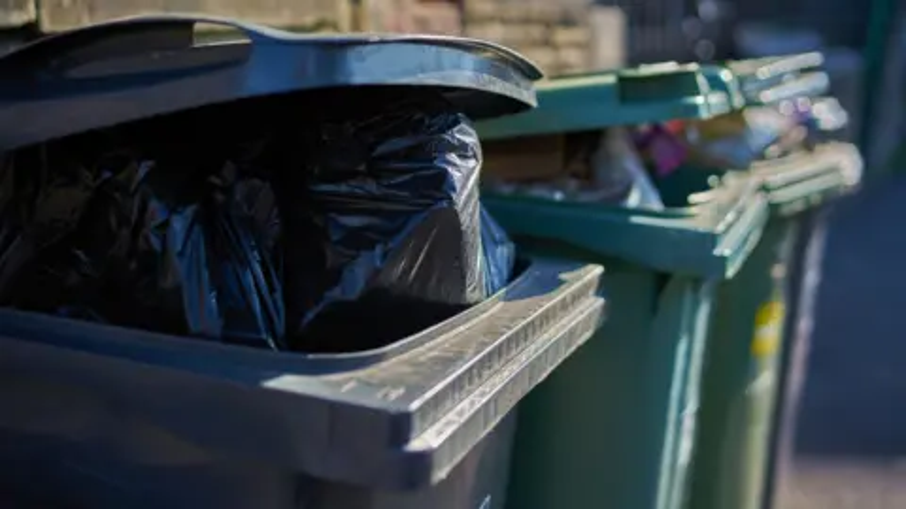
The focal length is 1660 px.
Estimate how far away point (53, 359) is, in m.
1.750
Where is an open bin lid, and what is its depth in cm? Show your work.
Pixel: (620, 100)
Opposite edges: (478, 125), (731, 80)
Span in the image = sqrt((731 - 478)**2 + (125 - 80)**2) = 257 px
Actual span ~ 37.7 cm
Depth = focal length * actual span / span in the image = 1660 * 37.7 / 257 = 243.5 cm
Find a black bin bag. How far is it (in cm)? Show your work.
Pixel: (385, 223)
Opposite edges: (357, 349), (416, 93)
Span in the image = sqrt((416 - 357)**2 + (349 - 93)**2) = 263 px
Actual span ~ 29.5 cm
Depth = focal length * actual span / span in the image = 1660 * 29.5 / 263 = 186.2 cm
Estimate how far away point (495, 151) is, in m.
2.595
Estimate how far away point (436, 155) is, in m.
1.878
